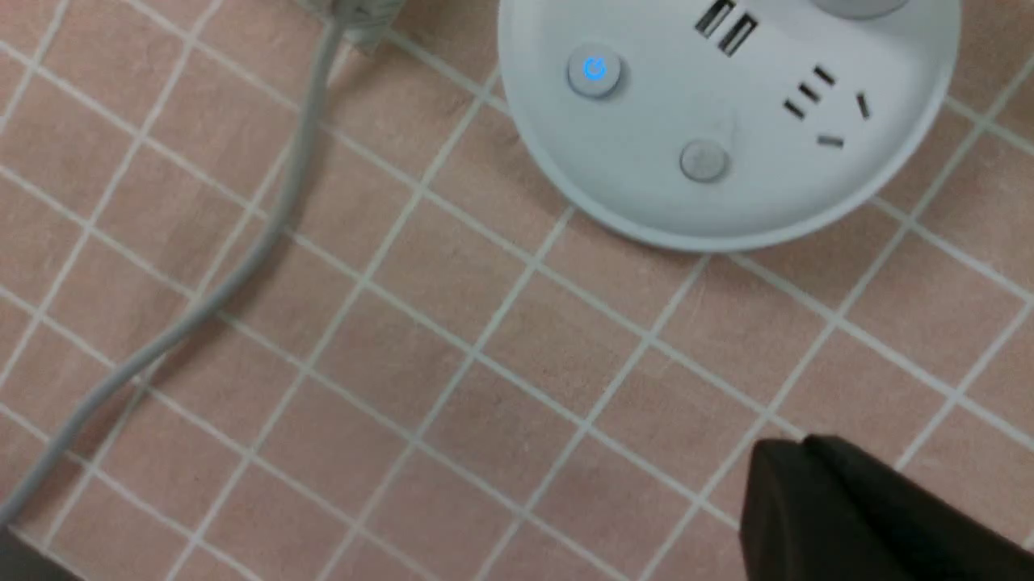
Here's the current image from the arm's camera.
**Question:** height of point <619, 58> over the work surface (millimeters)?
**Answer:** 32 mm

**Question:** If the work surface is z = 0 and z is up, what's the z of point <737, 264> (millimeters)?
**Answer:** 0 mm

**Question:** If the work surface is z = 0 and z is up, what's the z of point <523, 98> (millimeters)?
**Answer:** 28 mm

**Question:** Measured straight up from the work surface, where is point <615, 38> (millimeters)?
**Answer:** 32 mm

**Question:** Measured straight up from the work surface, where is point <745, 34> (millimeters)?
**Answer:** 31 mm

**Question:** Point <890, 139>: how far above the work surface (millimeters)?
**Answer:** 29 mm

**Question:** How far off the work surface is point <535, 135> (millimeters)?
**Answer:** 28 mm

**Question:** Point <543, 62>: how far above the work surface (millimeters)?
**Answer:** 31 mm

